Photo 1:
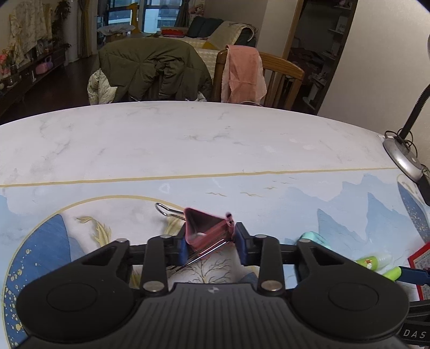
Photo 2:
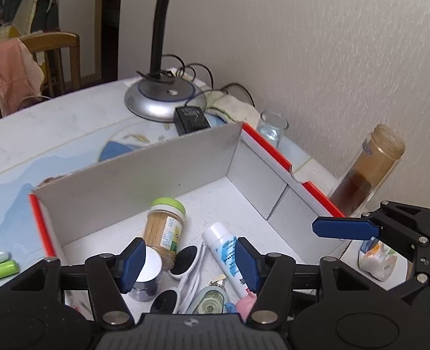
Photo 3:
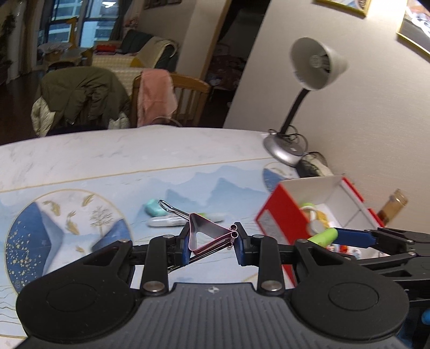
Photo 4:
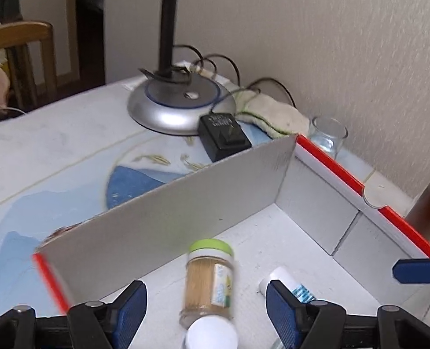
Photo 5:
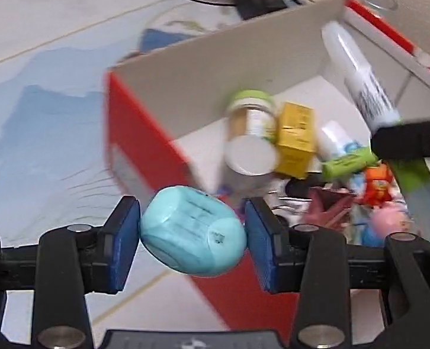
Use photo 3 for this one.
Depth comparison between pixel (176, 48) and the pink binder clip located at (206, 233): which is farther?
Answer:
pixel (176, 48)
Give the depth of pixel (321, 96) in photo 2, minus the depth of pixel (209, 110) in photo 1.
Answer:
18.2 cm
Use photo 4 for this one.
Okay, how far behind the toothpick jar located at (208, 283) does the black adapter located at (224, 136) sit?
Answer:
roughly 16.6 cm
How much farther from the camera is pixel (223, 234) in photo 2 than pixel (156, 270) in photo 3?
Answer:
23.1 cm
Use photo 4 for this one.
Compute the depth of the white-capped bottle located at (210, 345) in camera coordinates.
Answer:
roughly 20.8 cm
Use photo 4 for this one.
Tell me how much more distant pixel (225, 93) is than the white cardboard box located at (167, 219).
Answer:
roughly 26.5 cm
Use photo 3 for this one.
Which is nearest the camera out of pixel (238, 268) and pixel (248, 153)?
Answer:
pixel (238, 268)
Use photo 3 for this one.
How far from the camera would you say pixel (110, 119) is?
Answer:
roughly 101.2 cm
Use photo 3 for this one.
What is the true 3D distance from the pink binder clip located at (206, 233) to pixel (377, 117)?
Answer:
roughly 79.4 cm
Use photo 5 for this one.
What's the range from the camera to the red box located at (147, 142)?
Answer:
roughly 28.5 cm
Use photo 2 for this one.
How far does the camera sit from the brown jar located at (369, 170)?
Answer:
roughly 32.3 cm
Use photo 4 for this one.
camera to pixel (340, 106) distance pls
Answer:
roughly 58.4 cm
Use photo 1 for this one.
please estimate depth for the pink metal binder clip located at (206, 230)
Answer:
roughly 12.7 cm
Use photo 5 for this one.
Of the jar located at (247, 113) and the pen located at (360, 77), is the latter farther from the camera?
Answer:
no
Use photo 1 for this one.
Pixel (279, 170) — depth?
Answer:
roughly 25.4 cm
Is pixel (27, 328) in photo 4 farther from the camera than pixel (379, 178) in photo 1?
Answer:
no
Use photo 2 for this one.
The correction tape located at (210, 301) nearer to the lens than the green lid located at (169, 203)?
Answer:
yes
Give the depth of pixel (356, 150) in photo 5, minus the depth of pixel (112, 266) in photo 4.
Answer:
11.2 cm
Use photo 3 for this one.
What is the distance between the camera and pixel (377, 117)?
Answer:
roughly 54.6 cm
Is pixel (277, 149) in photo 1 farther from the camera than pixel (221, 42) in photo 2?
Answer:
no
